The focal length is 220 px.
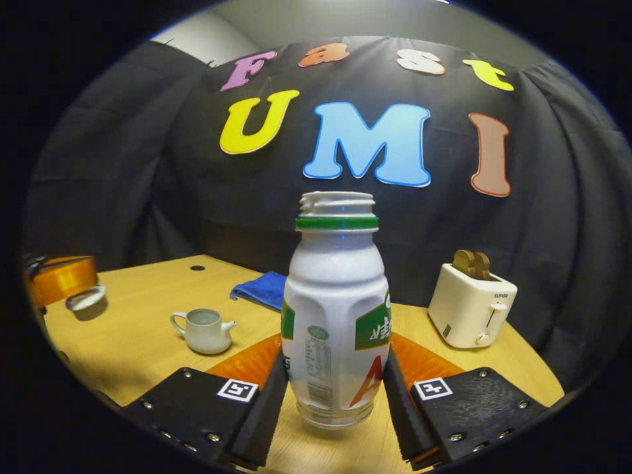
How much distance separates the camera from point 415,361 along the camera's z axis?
83 millimetres

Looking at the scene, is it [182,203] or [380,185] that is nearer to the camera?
[380,185]

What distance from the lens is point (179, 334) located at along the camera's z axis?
0.932 ft

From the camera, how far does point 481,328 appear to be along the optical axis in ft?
0.863

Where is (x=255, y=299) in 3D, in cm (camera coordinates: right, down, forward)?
(-14.0, 16.0, 44.9)

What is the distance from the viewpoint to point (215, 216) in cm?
68.7

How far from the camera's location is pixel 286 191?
0.592 metres

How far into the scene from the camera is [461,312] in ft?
0.979

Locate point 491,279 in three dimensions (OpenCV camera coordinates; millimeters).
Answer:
(365, 100, 317)

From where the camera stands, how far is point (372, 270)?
0.081 metres

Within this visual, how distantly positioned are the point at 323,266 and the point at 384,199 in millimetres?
480

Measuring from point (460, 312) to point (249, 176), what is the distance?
0.698 metres

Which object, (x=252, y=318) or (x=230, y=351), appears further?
(x=252, y=318)

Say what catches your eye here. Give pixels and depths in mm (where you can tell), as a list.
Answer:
- open teapot [205, 330]: 246 mm
- table [135, 328]
- uncapped water bottle [336, 309]
- teapot lid [86, 300]
- toaster [470, 305]: 280 mm

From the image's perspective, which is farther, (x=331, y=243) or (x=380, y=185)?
(x=380, y=185)

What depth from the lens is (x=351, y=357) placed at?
7.6 centimetres

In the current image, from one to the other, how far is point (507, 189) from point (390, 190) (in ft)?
1.226

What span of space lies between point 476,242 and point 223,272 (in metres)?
0.760
